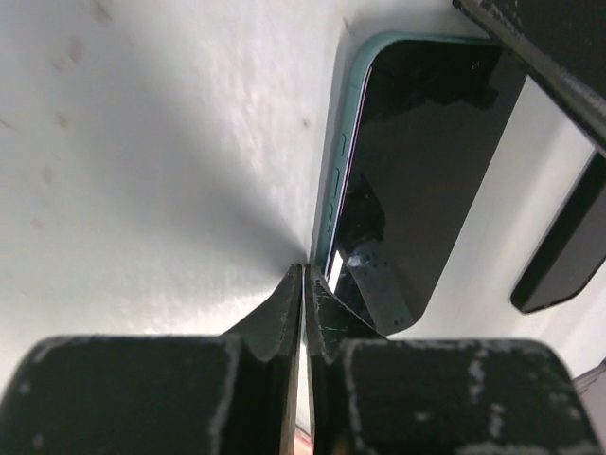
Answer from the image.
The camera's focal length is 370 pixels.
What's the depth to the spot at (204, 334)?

14.7 cm.

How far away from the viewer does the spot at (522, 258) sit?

23.3 cm.

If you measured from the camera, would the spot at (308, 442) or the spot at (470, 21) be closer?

The spot at (308, 442).

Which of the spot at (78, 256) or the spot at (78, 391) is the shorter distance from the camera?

The spot at (78, 391).

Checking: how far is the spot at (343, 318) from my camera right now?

9.1 cm.

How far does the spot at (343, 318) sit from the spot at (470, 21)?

10.2 cm.

